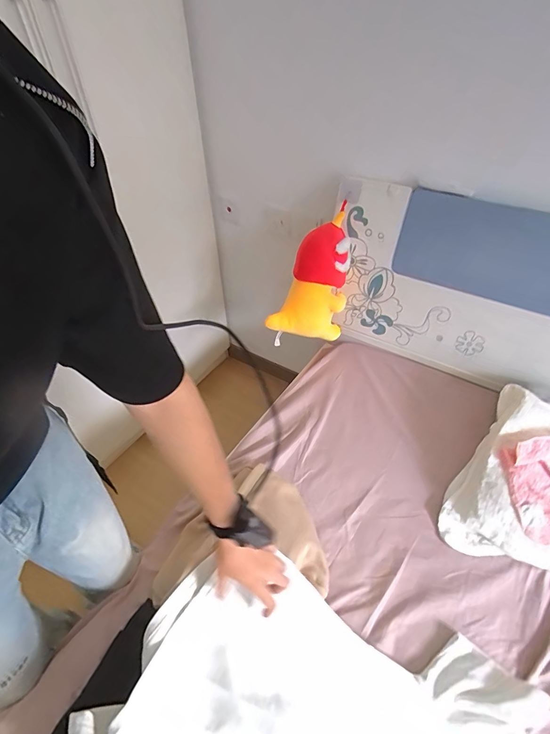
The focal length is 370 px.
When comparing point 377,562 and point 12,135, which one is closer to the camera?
point 12,135

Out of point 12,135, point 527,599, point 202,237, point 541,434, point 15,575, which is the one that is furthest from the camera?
point 202,237

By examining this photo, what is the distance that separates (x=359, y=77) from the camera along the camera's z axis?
0.614 meters

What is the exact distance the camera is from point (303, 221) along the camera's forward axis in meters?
1.157

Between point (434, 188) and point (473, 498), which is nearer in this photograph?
point (473, 498)

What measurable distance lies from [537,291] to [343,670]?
1071mm

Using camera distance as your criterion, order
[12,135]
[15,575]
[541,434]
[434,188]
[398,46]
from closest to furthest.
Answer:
1. [12,135]
2. [398,46]
3. [15,575]
4. [541,434]
5. [434,188]

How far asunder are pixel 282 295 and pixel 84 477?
3.238 ft

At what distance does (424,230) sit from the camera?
1.069 metres

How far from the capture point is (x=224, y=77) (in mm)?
1022

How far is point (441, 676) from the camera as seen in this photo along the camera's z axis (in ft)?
1.988

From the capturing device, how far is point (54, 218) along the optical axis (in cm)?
21.3

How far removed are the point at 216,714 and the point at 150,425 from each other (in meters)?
0.467

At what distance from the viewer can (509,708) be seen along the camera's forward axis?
0.570 metres

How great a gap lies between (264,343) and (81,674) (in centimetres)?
127.2

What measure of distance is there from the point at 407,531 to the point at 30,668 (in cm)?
73.5

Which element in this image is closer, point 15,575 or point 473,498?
point 15,575

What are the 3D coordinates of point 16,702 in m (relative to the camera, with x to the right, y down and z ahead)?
(-0.420, 0.543, 0.606)

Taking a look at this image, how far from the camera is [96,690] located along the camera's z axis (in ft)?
1.910

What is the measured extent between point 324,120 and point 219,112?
1.516 ft

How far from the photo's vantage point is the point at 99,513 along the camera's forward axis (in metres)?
0.628

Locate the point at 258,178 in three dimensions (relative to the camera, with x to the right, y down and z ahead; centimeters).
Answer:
(-5.1, -59.7, 118.3)

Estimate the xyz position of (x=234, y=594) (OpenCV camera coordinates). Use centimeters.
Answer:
(-6.7, 37.6, 61.9)
